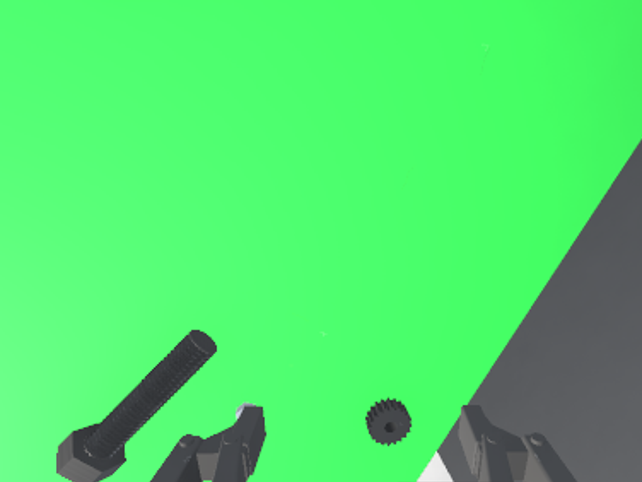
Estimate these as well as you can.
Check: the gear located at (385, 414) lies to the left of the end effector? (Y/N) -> N.
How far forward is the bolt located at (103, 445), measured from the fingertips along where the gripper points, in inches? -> 2.1 in.
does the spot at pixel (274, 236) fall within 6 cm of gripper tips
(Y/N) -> N.
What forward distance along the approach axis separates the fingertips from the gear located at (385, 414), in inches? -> 3.8 in.
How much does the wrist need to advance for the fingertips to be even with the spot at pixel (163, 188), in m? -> 0.093 m.
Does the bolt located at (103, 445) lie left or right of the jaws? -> Left.
